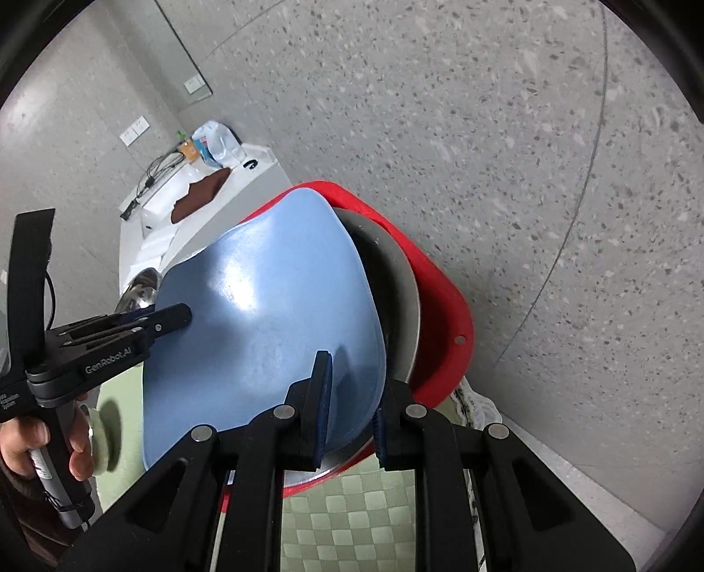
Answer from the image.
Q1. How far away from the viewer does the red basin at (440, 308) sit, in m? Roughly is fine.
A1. 0.13 meters, roughly.

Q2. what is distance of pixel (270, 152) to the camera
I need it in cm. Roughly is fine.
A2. About 59 centimeters from the camera.

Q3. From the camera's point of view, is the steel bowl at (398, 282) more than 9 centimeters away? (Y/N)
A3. Y.

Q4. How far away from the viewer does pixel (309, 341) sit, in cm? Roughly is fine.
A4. 14 centimeters.

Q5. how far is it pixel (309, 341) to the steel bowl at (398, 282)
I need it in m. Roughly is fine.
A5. I get 0.06 meters.

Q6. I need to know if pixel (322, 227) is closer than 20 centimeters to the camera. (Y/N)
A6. Y.

